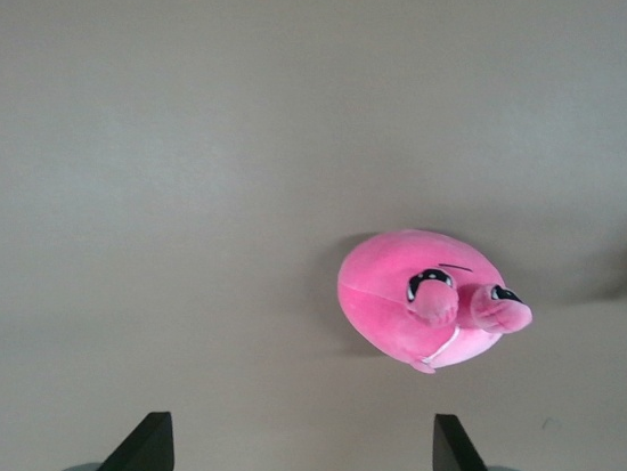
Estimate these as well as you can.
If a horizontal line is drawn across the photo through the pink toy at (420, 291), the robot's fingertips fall below it.
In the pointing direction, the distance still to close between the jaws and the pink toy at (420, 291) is 225 mm.
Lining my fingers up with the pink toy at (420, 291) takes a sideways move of 88 mm right.
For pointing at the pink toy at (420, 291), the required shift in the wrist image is up.
